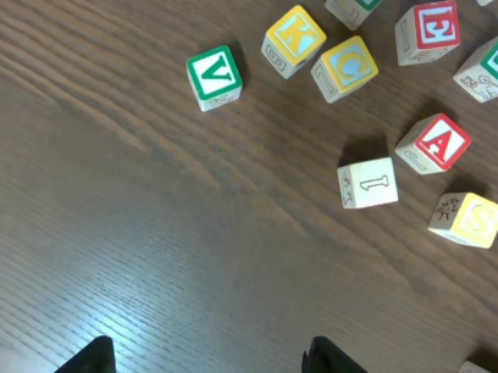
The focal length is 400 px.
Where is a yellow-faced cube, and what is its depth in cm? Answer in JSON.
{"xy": [468, 217], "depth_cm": 26.5}
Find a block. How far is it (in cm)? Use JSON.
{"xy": [294, 38], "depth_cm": 26.3}
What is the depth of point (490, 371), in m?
0.298
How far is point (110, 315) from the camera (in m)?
0.301
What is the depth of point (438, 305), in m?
0.298
